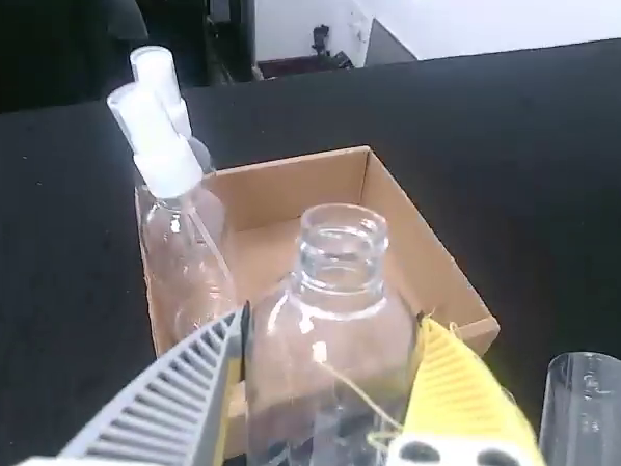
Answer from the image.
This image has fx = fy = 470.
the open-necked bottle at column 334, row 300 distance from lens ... 0.10 meters
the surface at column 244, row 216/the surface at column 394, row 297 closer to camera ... The surface at column 394, row 297
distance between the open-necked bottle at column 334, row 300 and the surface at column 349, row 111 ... 0.46 meters
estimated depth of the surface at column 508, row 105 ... 0.56 meters
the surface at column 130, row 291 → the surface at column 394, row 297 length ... 0.28 meters
